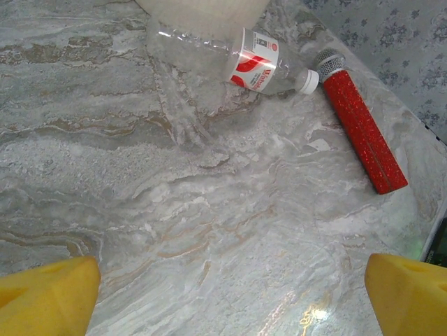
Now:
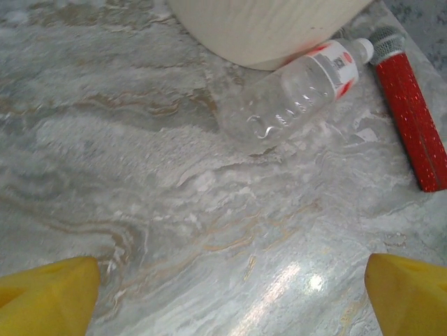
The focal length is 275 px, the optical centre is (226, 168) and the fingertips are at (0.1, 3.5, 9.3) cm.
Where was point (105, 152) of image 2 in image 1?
[63, 170]
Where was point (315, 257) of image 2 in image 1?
[272, 260]
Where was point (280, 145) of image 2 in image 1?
[233, 157]
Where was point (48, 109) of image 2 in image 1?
[11, 134]
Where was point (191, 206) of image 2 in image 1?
[146, 216]
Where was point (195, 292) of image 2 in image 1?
[149, 297]
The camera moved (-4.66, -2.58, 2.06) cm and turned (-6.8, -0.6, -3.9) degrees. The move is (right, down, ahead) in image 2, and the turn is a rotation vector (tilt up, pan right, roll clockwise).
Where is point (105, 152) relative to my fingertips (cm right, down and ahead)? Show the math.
In image 1: (63, 170)
Lens distortion: small
Without the rotation = (63, 170) rotated by (6.8, 0.6, 3.9) degrees = (67, 126)
Disparity in x = 67 − 105 = -38 px
Pixels from centre = 67 − 226 = -159 px
Depth = (focal length × move right − pixels from centre × move ahead) / disparity = (275 × (-4.66) − (-159) × 2.06) / (-38) = (-1281.5 − (-327.54)) / (-38) = -953.96 / (-38) = 25.1 cm
Right of the camera = (x − centre x) × depth / focal length = (105 − 226) × 25.1 / 275 = -11.0 cm
Down from the camera = (y − centre y) × depth / focal length = (152 − 168) × 25.1 / 275 = -1.5 cm
From the fingertips = (right, down, depth) − fingertips = (-11.0, -1.5, 25.1) − (0.1, 3.5, 9.3) = (-11.1, -5.0, 15.8) cm
If I closed now, would that point be between the fingertips? no
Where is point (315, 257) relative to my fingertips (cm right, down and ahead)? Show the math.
In image 1: (272, 260)
Lens distortion: small
Without the rotation = (272, 260) rotated by (6.8, 0.6, 3.9) degrees = (268, 228)
Disparity in x = 268 − 315 = -47 px
Pixels from centre = 268 − 226 = 42 px
Depth = (focal length × move right − pixels from centre × move ahead) / disparity = (275 × (-4.66) − 42 × 2.06) / (-47) = (-1281.5 − 86.52) / (-47) = -1368.02 / (-47) = 29.1 cm
Right of the camera = (x − centre x) × depth / focal length = (315 − 226) × 29.1 / 275 = 9.4 cm
Down from the camera = (y − centre y) × depth / focal length = (257 − 168) × 29.1 / 275 = 9.4 cm
From the fingertips = (right, down, depth) − fingertips = (9.4, 9.4, 29.1) − (0.1, 3.5, 9.3) = (9.3, 5.9, 19.8) cm
If I closed now, would that point be between the fingertips? no
